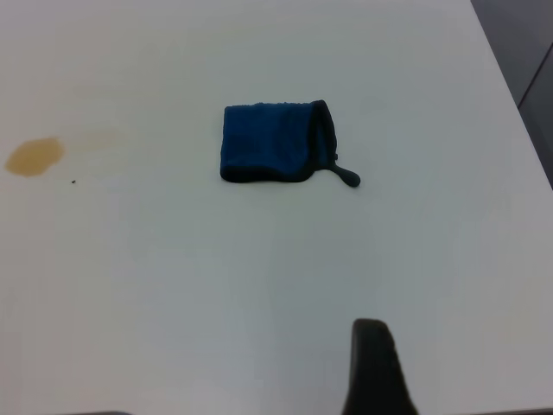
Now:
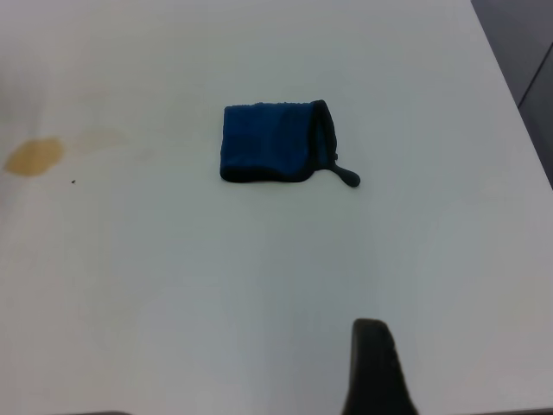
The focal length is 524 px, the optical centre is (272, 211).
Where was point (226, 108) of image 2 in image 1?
[226, 108]
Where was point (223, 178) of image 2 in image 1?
[223, 178]
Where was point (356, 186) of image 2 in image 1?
[356, 186]
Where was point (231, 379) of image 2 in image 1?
[231, 380]
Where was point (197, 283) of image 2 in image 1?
[197, 283]
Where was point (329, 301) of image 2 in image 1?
[330, 301]
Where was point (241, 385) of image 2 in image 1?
[241, 385]
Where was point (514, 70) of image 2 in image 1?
[514, 71]
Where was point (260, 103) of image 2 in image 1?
[260, 103]
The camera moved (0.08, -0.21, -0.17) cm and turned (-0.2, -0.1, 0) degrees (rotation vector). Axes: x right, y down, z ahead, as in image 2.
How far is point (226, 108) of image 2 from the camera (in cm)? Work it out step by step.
Match in image 1: (226, 108)
Lens distortion: small
Corrected for the turn = (226, 108) rotated by (0.2, 0.1, 0) degrees = (227, 106)
Shift in y = 106 − 108 = -2 px, too small to triangulate
Depth ≈ 60.5 cm
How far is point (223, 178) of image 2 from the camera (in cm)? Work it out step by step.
Match in image 1: (223, 178)
Lens distortion: small
Corrected for the turn = (223, 178) rotated by (0.2, 0.1, 0) degrees = (224, 176)
Shift in y = 176 − 178 = -2 px, too small to triangulate
Depth ≈ 56.6 cm
